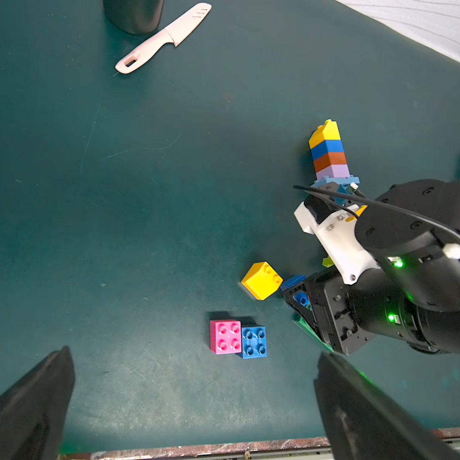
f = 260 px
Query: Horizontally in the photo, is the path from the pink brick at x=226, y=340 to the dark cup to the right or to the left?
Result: left
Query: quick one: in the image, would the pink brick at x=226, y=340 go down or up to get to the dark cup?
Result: up
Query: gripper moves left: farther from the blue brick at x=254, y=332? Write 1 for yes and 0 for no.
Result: 1
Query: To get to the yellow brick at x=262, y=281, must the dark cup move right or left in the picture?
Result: right
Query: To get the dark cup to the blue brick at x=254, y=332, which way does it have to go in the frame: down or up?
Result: down
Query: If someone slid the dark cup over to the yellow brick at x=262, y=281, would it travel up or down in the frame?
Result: down
